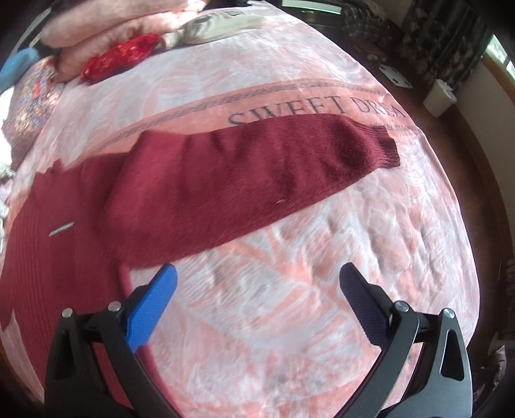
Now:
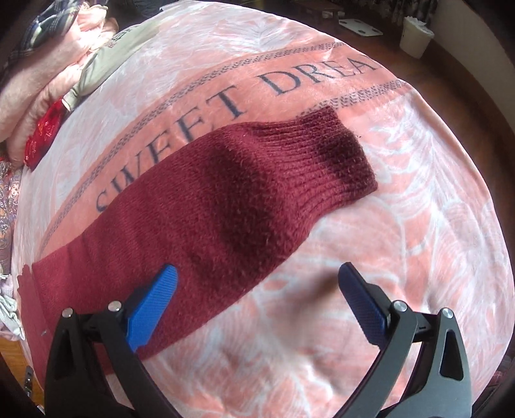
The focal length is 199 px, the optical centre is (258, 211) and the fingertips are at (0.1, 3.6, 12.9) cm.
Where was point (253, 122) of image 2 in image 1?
[353, 119]
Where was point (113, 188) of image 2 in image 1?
[252, 115]
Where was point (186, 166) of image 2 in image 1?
[320, 123]
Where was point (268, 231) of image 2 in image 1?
[364, 159]
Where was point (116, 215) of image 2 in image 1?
[263, 128]
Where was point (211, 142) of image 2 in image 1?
[334, 118]
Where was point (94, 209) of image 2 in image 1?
[226, 121]
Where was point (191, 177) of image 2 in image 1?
[323, 128]
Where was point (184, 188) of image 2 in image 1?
[319, 132]
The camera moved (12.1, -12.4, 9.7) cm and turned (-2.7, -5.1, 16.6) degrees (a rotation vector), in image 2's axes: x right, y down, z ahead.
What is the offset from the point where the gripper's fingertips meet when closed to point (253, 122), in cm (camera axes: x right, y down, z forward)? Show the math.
In image 1: (353, 119)
Lens distortion: too large to triangulate
Depth ≈ 13.6 cm
Right of the camera ≈ -0.4 cm
Down from the camera ≈ -6.5 cm
Offset = (right, down, depth) - fingertips = (-0.4, -6.5, 13.6) - (0.1, 3.6, 12.9) = (-0.5, -10.1, 0.7) cm
Would closing now pinch that exact spot? no
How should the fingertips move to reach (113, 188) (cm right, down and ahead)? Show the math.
In image 1: (252, 115)
Lens distortion: too large to triangulate
Depth ≈ 15.8 cm
Right of the camera ≈ -14.6 cm
Down from the camera ≈ -2.2 cm
Offset = (right, down, depth) - fingertips = (-14.6, -2.2, 15.8) - (0.1, 3.6, 12.9) = (-14.7, -5.8, 2.9) cm
Would closing now pinch that exact spot? no
